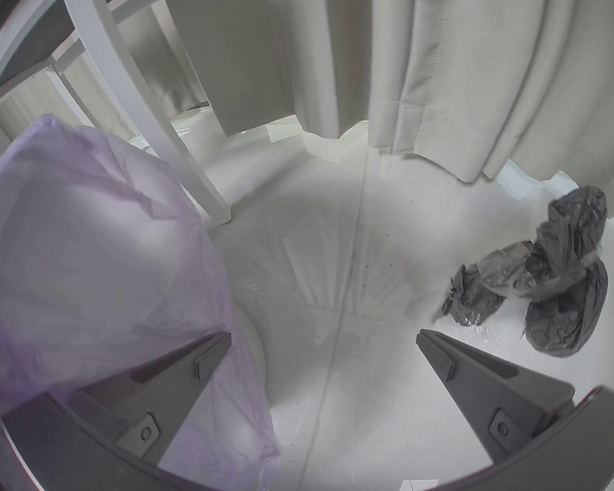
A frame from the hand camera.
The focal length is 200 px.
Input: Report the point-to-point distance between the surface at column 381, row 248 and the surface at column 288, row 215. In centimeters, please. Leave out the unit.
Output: 13.8
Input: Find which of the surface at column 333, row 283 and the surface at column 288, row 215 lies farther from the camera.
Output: surface at column 288, row 215
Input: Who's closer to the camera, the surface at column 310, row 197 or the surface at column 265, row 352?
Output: surface at column 265, row 352
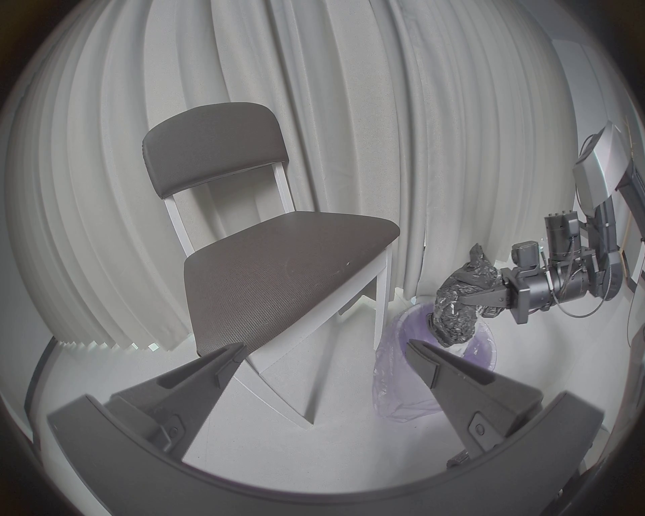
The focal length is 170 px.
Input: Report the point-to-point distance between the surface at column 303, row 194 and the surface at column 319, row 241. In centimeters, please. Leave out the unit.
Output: 27.8
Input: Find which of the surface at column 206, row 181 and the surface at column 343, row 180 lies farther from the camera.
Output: surface at column 343, row 180
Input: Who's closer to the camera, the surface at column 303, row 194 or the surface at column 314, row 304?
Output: surface at column 314, row 304
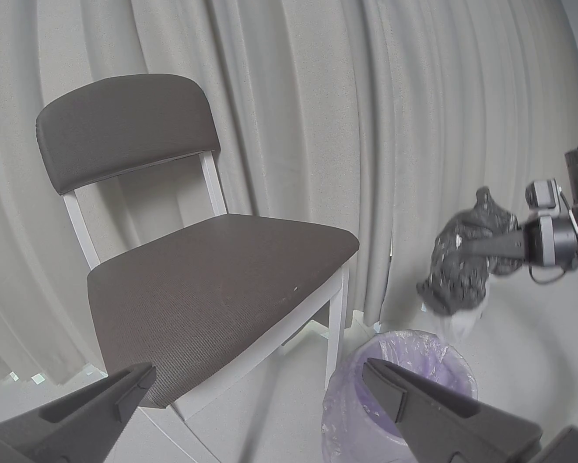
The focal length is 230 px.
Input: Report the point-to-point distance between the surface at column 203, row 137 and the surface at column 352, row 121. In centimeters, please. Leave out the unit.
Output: 34.4
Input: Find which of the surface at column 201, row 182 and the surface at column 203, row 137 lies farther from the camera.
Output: surface at column 201, row 182
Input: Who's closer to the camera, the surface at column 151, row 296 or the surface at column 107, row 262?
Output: surface at column 151, row 296
